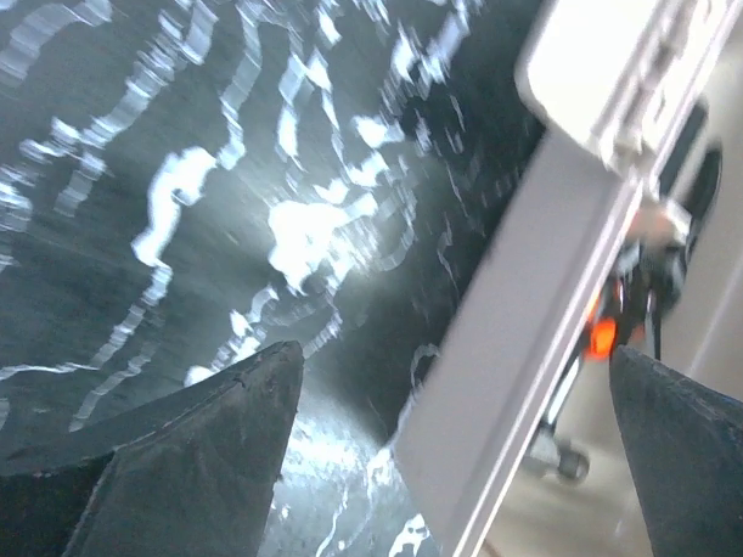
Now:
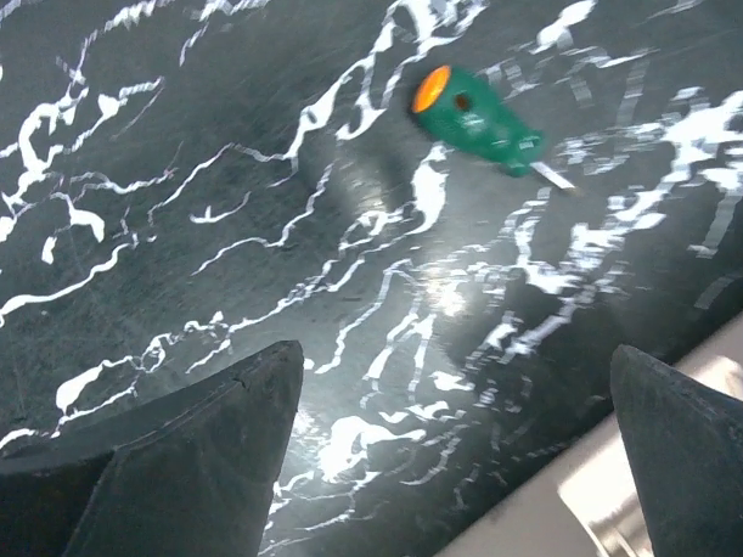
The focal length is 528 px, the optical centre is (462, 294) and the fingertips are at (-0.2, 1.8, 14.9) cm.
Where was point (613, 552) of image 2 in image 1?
[614, 146]
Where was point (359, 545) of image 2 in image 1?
[368, 357]
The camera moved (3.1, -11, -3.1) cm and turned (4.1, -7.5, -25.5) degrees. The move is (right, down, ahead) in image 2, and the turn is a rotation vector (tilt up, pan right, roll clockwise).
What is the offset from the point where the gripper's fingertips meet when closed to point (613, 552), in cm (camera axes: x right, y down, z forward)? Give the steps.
In image 1: (614, 146)
Lens distortion: small
Without the rotation = (614, 146) rotated by (-4.1, 7.5, 25.5) degrees = (731, 276)
Disparity in y = 276 - 552 = -276 px
Pixels from centre = 276 - 294 = -18 px
Depth = (focal length × move down - pixels from centre × move ahead) / disparity = (528 × (-11) - (-18) × (-3.1)) / (-276) = (-5808 - 55.8) / (-276) = -5863.8 / (-276) = 21.2 cm
Right of the camera = (x - centre x) × depth / focal length = (613 - 462) × 21.2 / 528 = 6.1 cm
Down from the camera = (y - centre y) × depth / focal length = (552 - 294) × 21.2 / 528 = 10.4 cm
Offset = (right, down, depth) - fingertips = (6.1, 10.4, 21.2) - (-0.2, 1.8, 14.9) = (6.3, 8.6, 6.3) cm
If I closed now, would that point be between the fingertips? no
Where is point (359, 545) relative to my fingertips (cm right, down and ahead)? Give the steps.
In image 1: (368, 357)
Lens distortion: small
Without the rotation = (368, 357) rotated by (-4.1, 7.5, 25.5) degrees = (409, 362)
Disparity in y = 362 - 545 = -183 px
Pixels from centre = 362 - 294 = 68 px
Depth = (focal length × move down - pixels from centre × move ahead) / disparity = (528 × (-11) - 68 × (-3.1)) / (-183) = (-5808 - (-210.8)) / (-183) = -5597.2 / (-183) = 30.6 cm
Right of the camera ≈ -6.0 cm
Down from the camera ≈ 14.7 cm
Offset = (right, down, depth) - fingertips = (-6.0, 14.7, 30.6) - (-0.2, 1.8, 14.9) = (-5.8, 12.9, 15.7) cm
If I closed now, would that point be between the fingertips? no
